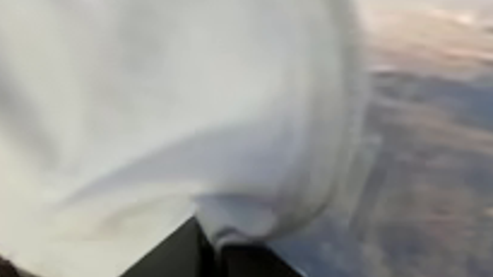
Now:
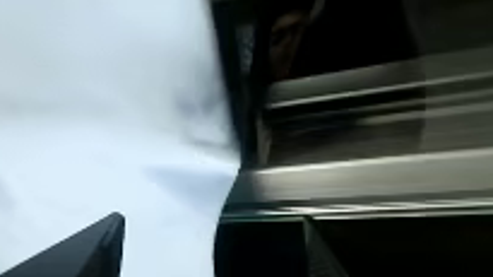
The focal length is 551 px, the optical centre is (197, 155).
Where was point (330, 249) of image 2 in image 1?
on the gripper
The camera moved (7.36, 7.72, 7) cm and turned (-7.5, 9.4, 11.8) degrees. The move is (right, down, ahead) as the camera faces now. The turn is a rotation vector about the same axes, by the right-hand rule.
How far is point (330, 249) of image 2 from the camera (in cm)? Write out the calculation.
In image 1: it moves with the camera, so can't triangulate
Depth by eye ~ 16.4 cm
